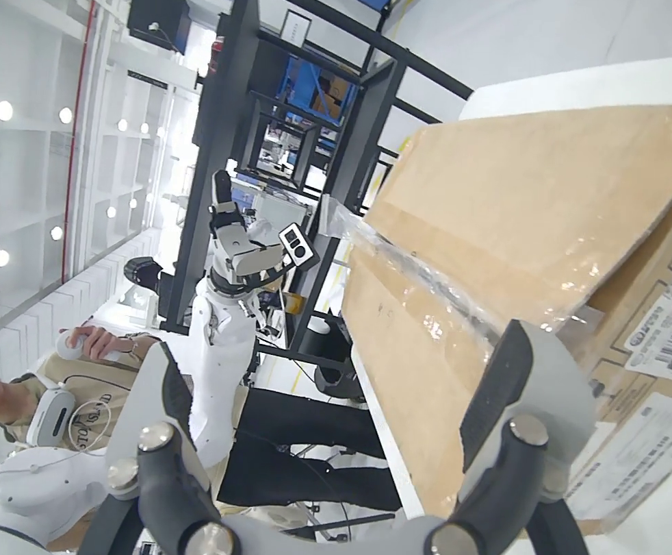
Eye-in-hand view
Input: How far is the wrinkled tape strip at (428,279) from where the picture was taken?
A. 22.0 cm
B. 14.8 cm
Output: A
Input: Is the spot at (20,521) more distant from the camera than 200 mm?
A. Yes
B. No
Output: A
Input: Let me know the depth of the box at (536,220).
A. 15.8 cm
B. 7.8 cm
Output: A
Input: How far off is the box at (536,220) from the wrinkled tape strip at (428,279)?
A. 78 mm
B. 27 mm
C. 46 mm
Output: A
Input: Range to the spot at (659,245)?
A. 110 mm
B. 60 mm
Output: A
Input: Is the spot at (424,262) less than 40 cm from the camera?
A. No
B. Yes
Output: B
